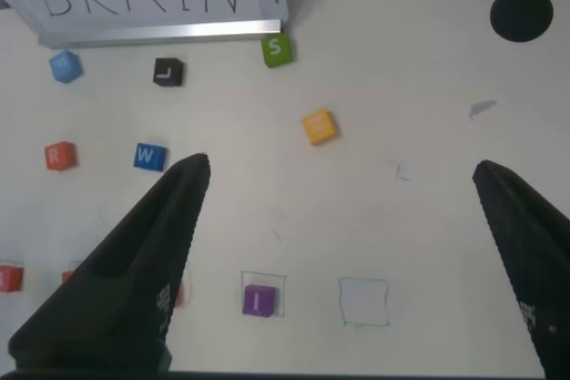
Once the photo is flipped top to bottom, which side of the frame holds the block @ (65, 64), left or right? left
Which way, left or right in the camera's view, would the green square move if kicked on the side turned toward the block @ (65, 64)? right
